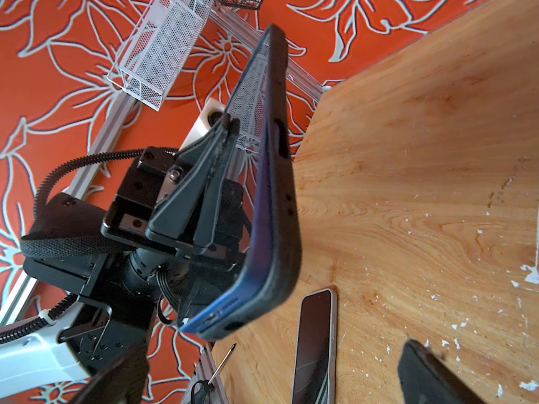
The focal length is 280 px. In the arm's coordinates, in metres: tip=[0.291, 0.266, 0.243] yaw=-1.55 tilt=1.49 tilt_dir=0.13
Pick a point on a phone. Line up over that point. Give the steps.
Phone: at (315, 362)
Spot straight below the gripper: (271, 355)
Offset right in the image ≈ -0.205 m (as if seen from straight overhead; perspective puts the point's pixel right of the landing spot)
Offset up in the image ≈ 0.140 m (as if seen from straight overhead; perspective puts the point's pixel below the landing spot)
Image right, in the arm's axes = (cos(yaw), sin(yaw)) = (cos(-1.55), sin(-1.55)) = (0.021, -1.000)
Image up, in the arm's axes = (-sin(yaw), cos(yaw)) = (1.000, 0.021)
Move = offset right × image right + offset up × image up = -0.205 × (0.021, -1.000) + 0.140 × (1.000, 0.021) = (0.136, 0.208) m
Goal = tip + move = (0.291, 0.266) + (0.136, 0.208) = (0.427, 0.474) m
Length of the move = √(0.136² + 0.208²) = 0.249 m
Already lined up (within 0.02 m)? 0.249 ≥ 0.02, so no
